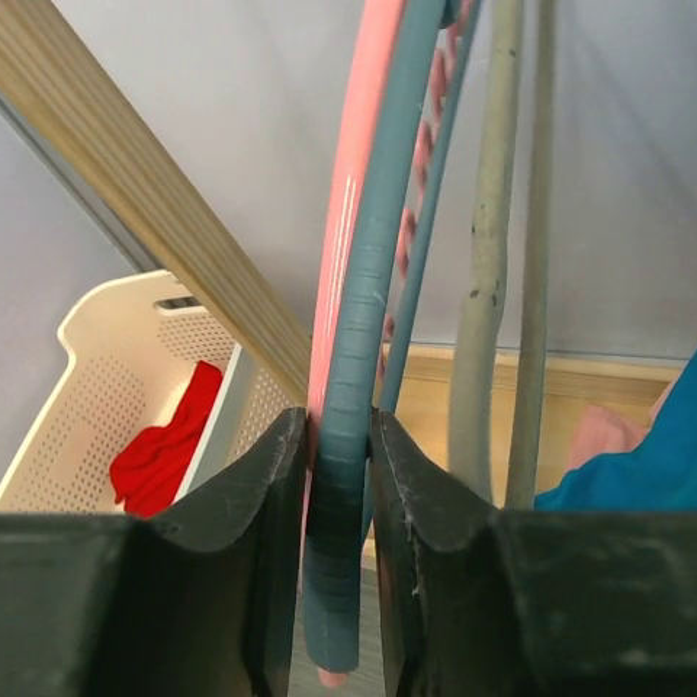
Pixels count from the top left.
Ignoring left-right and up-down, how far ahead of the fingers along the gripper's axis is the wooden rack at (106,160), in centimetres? ~18.8 cm
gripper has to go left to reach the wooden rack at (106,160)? yep
